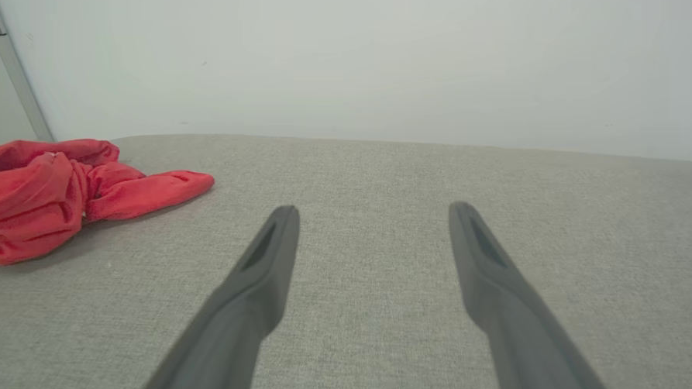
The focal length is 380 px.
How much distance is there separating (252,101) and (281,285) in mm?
640

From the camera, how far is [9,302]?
271 mm

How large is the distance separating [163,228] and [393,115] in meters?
0.434

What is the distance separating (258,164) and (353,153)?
110mm

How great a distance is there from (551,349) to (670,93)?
0.743m

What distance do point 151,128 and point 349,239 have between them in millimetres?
595

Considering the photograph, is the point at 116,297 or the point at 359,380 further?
the point at 116,297

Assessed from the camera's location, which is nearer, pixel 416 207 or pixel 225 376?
pixel 225 376

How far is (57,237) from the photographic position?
290 mm

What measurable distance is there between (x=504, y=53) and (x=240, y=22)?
423 millimetres

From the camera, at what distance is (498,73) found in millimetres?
590

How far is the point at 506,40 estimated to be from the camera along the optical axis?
56.4cm

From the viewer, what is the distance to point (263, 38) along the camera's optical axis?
0.622m

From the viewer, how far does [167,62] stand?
669 mm

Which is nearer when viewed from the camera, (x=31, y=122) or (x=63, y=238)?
(x=63, y=238)

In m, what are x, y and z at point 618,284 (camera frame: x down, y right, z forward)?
(0.066, 0.198, 0.252)

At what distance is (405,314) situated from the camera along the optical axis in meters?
0.242

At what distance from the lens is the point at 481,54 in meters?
0.580

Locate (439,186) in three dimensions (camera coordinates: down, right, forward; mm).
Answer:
(-9, 95, 374)

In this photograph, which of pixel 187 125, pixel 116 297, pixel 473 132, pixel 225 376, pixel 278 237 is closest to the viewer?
pixel 225 376

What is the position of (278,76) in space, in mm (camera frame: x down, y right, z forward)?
(-201, -112, 652)

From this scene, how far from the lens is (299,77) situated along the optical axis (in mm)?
647

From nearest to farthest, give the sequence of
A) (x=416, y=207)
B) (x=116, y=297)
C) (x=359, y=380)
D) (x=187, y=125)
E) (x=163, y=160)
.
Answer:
(x=359, y=380), (x=116, y=297), (x=416, y=207), (x=163, y=160), (x=187, y=125)
